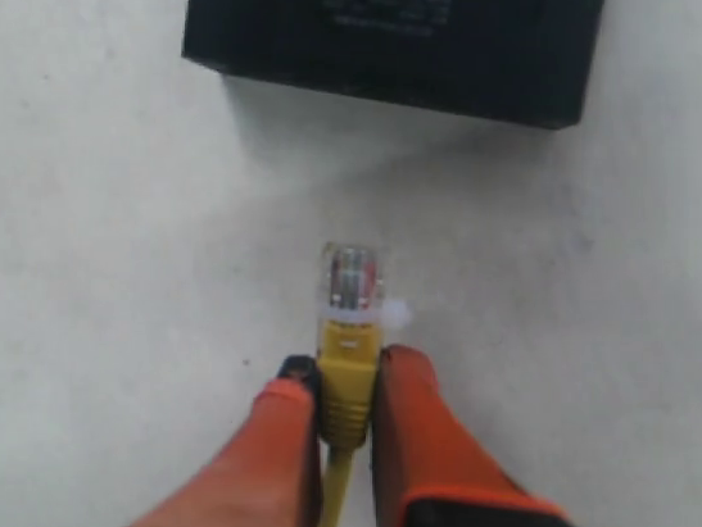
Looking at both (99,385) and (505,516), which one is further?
(99,385)

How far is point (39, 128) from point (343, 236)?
8.6 cm

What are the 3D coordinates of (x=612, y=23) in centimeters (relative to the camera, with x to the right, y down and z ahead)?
(6.0, -5.5, 14.3)

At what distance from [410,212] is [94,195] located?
83 mm

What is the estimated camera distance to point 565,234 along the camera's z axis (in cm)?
15.3

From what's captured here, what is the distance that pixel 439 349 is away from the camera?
0.529 feet

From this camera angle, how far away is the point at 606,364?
0.514ft

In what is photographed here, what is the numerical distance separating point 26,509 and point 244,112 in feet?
0.420

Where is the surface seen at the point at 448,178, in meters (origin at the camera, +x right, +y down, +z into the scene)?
(0.024, -0.021, 0.154)

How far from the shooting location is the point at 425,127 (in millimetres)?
153

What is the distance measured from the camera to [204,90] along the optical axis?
15.9 cm

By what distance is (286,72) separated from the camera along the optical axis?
0.419 feet

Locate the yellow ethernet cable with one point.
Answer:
(344, 393)

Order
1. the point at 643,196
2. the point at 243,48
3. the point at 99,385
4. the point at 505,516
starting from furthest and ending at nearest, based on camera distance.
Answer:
1. the point at 99,385
2. the point at 643,196
3. the point at 243,48
4. the point at 505,516

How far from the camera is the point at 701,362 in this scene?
0.154 m

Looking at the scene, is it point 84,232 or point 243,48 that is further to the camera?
point 84,232

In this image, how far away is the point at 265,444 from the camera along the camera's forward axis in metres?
0.085

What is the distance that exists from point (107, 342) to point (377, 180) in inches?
3.36
